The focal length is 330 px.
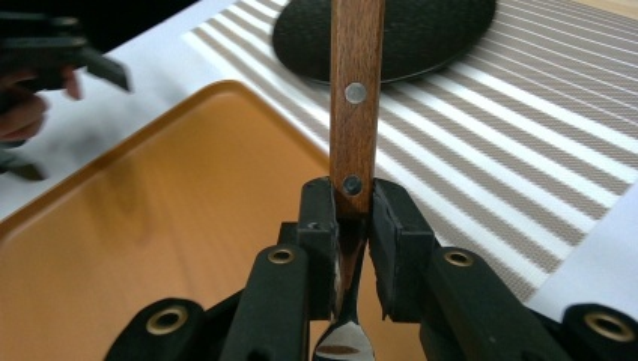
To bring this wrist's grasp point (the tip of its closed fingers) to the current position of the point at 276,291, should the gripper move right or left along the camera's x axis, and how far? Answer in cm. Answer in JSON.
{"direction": "left", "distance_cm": 1.6}

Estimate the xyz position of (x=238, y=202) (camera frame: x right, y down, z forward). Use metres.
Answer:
(-0.060, 0.017, 0.247)

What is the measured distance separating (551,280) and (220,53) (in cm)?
37.1

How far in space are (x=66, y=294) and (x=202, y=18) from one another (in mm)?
360

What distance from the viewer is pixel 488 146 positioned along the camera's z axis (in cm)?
23.0

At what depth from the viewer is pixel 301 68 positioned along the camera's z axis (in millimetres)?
290

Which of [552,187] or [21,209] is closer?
[552,187]

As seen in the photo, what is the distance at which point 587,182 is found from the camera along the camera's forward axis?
7.88 inches

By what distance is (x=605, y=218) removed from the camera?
186 millimetres

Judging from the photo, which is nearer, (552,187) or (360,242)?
(360,242)

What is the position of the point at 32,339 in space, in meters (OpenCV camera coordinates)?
(-0.196, 0.109, 0.223)

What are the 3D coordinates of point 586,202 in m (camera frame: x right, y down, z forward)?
(0.160, 0.013, 0.194)

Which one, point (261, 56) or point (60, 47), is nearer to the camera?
point (60, 47)

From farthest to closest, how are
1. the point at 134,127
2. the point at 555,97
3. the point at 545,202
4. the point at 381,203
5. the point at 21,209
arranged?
the point at 134,127
the point at 21,209
the point at 555,97
the point at 545,202
the point at 381,203

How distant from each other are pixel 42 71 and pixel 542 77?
1.287 feet

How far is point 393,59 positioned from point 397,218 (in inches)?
9.60

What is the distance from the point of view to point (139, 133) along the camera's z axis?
1.011ft

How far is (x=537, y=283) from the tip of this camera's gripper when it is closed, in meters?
0.136

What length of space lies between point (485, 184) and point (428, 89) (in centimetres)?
9.9

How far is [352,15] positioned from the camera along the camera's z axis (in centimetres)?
8.2

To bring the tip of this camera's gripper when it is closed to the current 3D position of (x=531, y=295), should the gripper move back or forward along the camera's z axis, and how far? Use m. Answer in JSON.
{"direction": "forward", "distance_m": 0.061}

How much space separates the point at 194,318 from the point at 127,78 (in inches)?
10.74

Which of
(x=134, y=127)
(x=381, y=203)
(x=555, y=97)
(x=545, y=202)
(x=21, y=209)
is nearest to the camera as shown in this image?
(x=381, y=203)

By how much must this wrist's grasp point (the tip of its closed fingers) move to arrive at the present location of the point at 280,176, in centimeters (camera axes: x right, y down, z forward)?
(-3.8, -0.9, 13.9)

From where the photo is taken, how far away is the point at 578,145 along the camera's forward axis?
21.5 centimetres

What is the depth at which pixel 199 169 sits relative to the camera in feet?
0.905

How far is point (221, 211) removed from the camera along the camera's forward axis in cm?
24.6
